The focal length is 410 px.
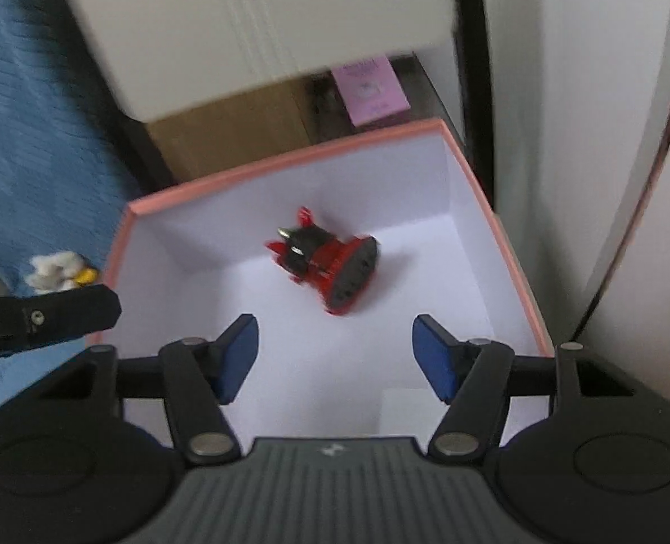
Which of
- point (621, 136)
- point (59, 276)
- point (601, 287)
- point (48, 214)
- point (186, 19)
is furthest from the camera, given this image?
point (59, 276)

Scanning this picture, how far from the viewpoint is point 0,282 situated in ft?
1.66

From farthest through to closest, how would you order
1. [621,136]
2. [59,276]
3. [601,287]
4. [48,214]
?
[59,276] → [48,214] → [601,287] → [621,136]

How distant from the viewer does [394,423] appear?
10.67 inches

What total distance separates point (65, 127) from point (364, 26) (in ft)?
0.93

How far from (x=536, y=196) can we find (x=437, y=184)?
156mm

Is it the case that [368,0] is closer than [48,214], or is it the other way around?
[368,0]

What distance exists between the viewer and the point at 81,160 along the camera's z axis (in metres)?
0.34

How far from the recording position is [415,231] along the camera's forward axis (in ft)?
1.30

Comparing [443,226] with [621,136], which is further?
[443,226]

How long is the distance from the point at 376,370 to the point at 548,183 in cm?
26.6

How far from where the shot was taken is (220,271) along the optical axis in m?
0.43

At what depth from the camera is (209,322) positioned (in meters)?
0.40

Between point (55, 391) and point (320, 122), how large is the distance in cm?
100.5

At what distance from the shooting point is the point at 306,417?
32.4 cm

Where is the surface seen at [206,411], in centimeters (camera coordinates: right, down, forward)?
(-2.3, 2.5, 6.9)

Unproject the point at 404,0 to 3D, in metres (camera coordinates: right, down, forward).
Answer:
(0.051, -0.195, 0.249)

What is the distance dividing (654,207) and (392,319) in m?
0.23

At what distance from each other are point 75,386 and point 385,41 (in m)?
0.30

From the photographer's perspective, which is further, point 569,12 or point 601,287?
point 601,287

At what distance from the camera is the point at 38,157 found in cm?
34.2

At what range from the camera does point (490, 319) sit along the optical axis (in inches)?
12.56

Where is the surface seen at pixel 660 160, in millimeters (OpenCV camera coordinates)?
(205, -64, 193)
